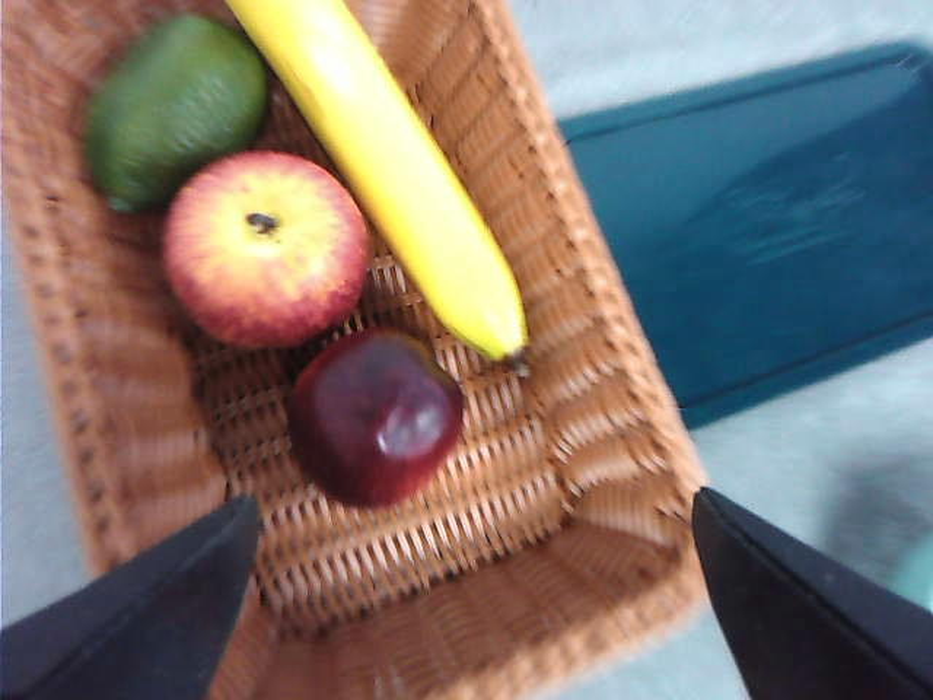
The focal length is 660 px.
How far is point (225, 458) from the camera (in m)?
0.262
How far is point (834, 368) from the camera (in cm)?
32.6
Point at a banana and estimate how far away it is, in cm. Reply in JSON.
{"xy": [387, 175], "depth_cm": 25.7}
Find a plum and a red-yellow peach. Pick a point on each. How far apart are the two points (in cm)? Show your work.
Plum: at (375, 417), depth ≈ 22.2 cm
Red-yellow peach: at (266, 248), depth ≈ 22.0 cm
Gap in the image plane ≈ 6.7 cm
Depth gap = 22.2 - 22.0 = 0.2 cm
Straight-line distance = √(gap in the image plane² + depth gap²) = √(6.7² + 0.2²) = 6.7 cm
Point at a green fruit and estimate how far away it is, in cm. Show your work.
Pixel: (177, 107)
Edges: (88, 165), (254, 49)
Size in pixels = √((254 - 88)² + (165 - 49)²) = 203 px
Physical size ≈ 7.6 cm
Depth = focal length × physical size / size in pixels = 660 × 7.6 / 203 = 24.7 cm
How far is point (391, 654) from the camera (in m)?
0.235
